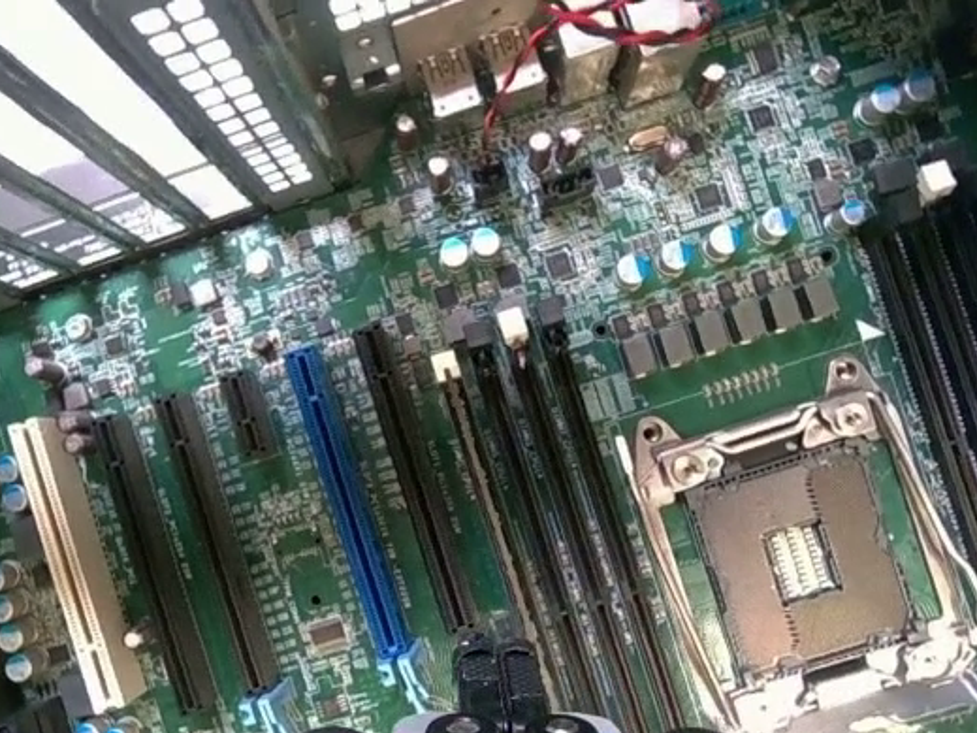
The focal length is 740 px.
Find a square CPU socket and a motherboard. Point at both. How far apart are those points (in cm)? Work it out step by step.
Square CPU socket: at (804, 573), depth ≈ 20.6 cm
Motherboard: at (582, 387), depth ≈ 21.2 cm
Gap in the image plane ≈ 8.1 cm
Depth gap = 21.2 − 20.6 = 0.6 cm
Straight-line distance = √(gap in the image plane² + depth gap²) = √(8.1² + 0.6²) = 8.1 cm
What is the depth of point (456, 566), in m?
0.21
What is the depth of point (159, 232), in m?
0.21
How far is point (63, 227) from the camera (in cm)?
18.9
